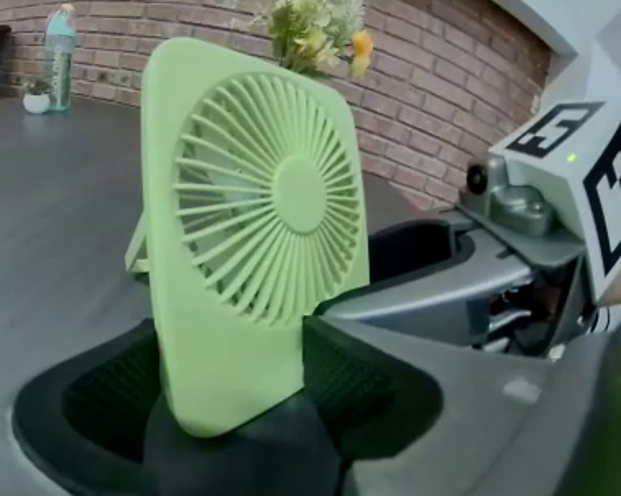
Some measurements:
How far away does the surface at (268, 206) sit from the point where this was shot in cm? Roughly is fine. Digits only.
10
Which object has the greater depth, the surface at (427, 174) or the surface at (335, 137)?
surface at (427, 174)
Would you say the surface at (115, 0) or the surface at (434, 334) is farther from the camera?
surface at (115, 0)
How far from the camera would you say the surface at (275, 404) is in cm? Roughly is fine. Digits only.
12
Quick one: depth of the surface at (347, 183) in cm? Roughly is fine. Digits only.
15
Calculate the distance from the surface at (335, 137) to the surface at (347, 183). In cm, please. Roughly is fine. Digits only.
3
